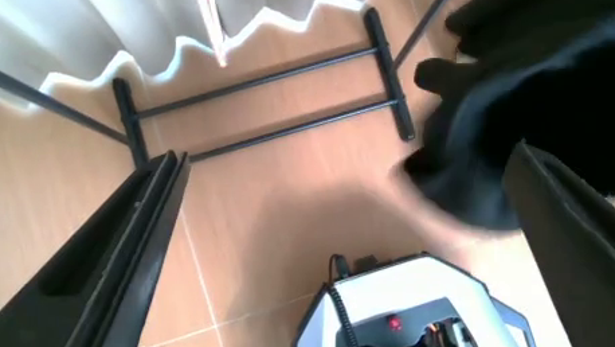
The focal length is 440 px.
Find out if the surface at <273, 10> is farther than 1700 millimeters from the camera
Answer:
Nope
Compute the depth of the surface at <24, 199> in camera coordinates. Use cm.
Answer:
124.7 centimeters
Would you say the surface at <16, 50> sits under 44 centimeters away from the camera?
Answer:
Nope
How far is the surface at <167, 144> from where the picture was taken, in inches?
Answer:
50.1 inches
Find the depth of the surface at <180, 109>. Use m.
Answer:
1.290 meters
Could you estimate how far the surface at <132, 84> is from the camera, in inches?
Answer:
51.0 inches
